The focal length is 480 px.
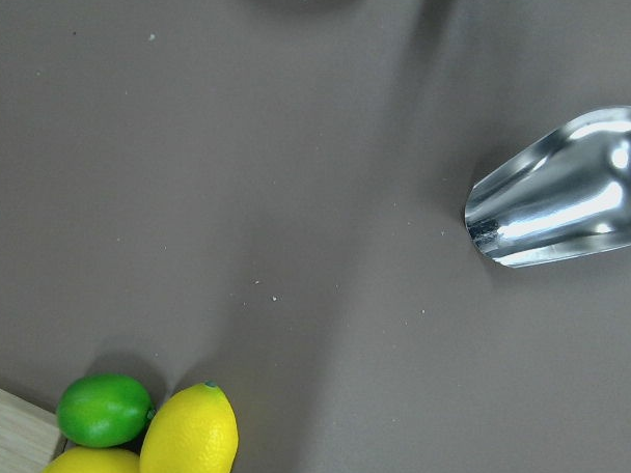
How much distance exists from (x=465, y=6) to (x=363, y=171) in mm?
157

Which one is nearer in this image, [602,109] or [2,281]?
[602,109]

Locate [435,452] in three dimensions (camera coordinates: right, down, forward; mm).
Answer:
(92, 167, 370)

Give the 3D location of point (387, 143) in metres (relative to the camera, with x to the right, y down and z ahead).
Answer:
(0.058, -0.075, 0.386)

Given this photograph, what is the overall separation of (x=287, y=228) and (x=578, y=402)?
0.851ft

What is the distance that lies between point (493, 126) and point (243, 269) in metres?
0.23

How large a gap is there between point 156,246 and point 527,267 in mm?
299

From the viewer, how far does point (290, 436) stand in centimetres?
38.2

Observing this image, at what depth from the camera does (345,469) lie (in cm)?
37.6

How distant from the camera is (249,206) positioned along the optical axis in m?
0.40

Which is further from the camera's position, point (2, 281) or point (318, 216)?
point (2, 281)

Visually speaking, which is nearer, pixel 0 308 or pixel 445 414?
pixel 445 414

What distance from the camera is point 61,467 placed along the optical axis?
1.145 ft

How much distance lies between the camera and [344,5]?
397 mm

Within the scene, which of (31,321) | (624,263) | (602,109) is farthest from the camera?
(31,321)

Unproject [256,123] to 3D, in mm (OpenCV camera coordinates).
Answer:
(-49, -94, 398)

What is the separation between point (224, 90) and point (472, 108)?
204mm

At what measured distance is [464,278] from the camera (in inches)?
14.76

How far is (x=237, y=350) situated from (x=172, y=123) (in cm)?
19.7

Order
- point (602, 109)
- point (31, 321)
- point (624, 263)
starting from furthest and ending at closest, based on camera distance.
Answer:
point (31, 321) → point (624, 263) → point (602, 109)

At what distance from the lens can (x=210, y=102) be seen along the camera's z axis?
40.4 centimetres

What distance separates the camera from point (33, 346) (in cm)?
40.8

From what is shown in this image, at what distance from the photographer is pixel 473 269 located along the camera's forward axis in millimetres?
374
